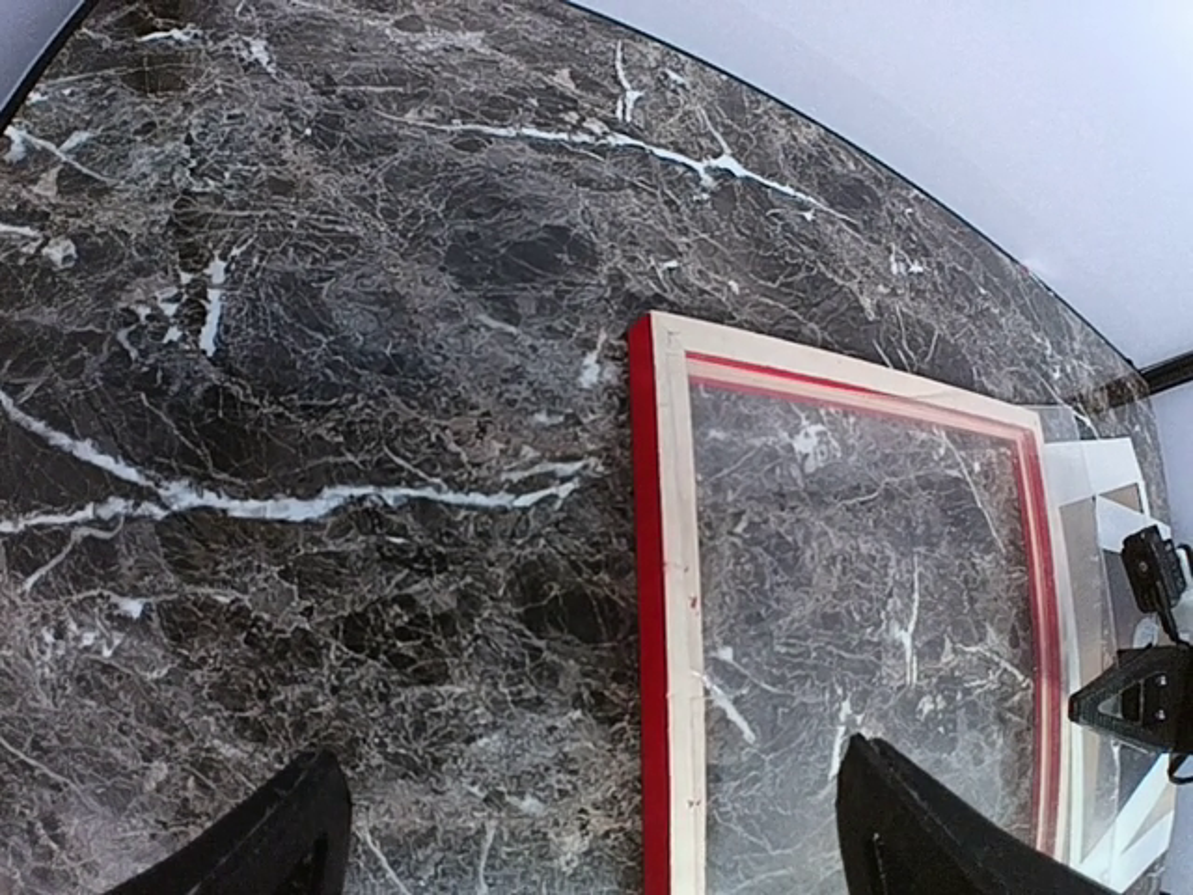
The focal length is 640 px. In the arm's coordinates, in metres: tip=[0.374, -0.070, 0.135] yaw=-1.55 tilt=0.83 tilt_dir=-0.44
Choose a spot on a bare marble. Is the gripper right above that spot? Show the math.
Bare marble: at (332, 250)
Spot straight below the gripper: (433, 713)
Gap right in the picture ≈ -0.050 m
Gap up in the picture ≈ 0.165 m
Picture right, in the arm's axes = (cos(yaw), sin(yaw)) = (cos(-1.55), sin(-1.55)) = (0.021, -1.000)
Picture up, in the arm's axes = (-sin(yaw), cos(yaw)) = (1.000, 0.021)
Move = gap right × picture right + gap up × picture up = -0.050 × (0.021, -1.000) + 0.165 × (1.000, 0.021) = (0.164, 0.053) m
New position = tip + move = (0.374, -0.070) + (0.164, 0.053) = (0.538, -0.017) m
Length of the move = √(0.164² + 0.053²) = 0.172 m
Lined up (within 0.02 m)? 0.172 ≥ 0.02, so no
